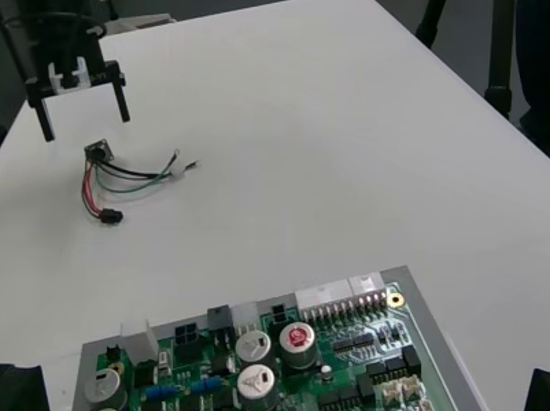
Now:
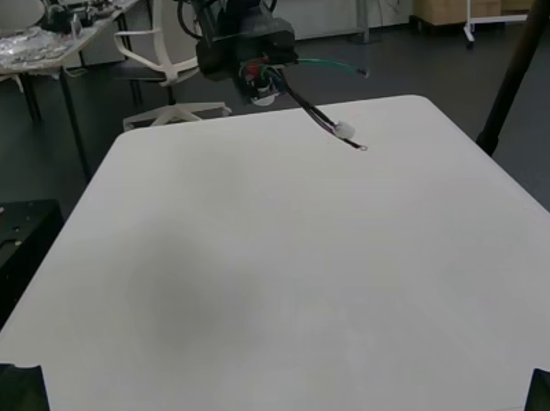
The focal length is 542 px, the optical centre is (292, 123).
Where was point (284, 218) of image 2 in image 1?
[222, 118]
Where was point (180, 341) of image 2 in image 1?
[122, 241]
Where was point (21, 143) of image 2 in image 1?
out of view
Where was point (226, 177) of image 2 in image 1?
[164, 84]
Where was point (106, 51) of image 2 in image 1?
out of view
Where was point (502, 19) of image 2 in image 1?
out of view
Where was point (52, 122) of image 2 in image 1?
out of view
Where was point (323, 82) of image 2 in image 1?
out of view
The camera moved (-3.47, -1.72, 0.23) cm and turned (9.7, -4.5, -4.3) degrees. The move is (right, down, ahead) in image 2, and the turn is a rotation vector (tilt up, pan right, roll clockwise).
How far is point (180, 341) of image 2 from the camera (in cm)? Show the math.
Same point in image 1: (122, 241)
Lens distortion: small
Corrected for the turn = (122, 241) rotated by (-9.7, 4.5, 4.3) degrees = (148, 326)
Disparity in x = 148 − 180 = -32 px
Pixels from centre = 148 − 292 = -144 px
Depth = (focal length × move right − pixels from centre × move ahead) / disparity = (542 × (-3.47) − (-144) × 0.23) / (-32) = (-1880.74 − (-33.12)) / (-32) = -1847.62 / (-32) = 57.7 cm
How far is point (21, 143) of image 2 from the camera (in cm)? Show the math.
Same point in image 1: out of view, so can't triangulate
Depth by eye ≈ 334.5 cm
